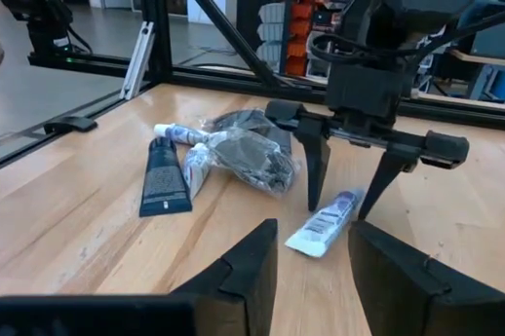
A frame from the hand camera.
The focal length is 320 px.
In a horizontally flipped copy of this photo, which side of the white tube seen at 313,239 would the small dark blue packet seen at 166,200 be on: left or right?
right
Which way, right or left, is the wrong direction to pan the camera to centre the small dark blue packet seen at 166,200?
right
